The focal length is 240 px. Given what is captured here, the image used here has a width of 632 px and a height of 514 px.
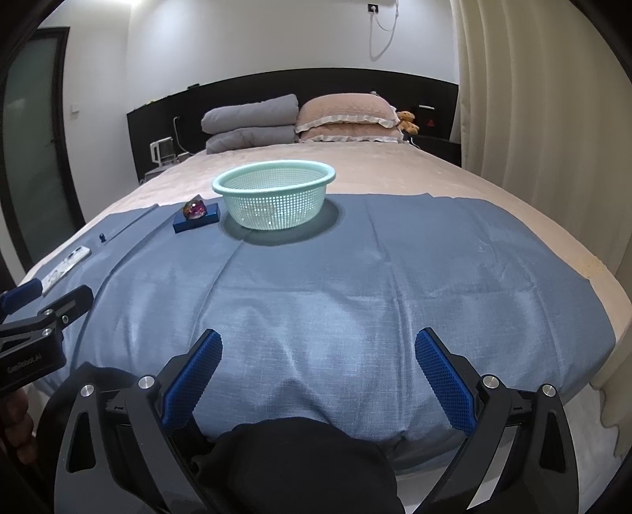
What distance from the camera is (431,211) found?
41.6 centimetres

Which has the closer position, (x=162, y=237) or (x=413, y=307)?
(x=413, y=307)

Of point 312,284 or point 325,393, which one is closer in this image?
point 325,393

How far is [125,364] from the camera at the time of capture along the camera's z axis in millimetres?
188

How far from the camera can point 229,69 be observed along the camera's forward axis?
1.417 metres

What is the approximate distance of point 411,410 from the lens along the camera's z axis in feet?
0.539

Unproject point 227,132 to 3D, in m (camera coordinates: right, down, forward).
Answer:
(-0.574, -0.851, 1.341)

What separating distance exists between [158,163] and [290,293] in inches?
77.26

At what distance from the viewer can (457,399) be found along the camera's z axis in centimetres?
6.2

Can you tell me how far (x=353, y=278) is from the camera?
274 millimetres

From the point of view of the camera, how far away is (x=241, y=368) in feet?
0.633

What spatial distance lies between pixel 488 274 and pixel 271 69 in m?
2.024

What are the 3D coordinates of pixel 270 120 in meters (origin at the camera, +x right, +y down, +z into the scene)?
(-0.284, -0.895, 1.312)

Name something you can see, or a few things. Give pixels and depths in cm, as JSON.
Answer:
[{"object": "box", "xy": [196, 223], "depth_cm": 40.4}]

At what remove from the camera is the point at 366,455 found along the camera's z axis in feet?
0.373

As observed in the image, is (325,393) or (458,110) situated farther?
(458,110)

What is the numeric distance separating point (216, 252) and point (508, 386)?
389 millimetres

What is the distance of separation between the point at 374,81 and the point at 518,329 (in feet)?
6.468
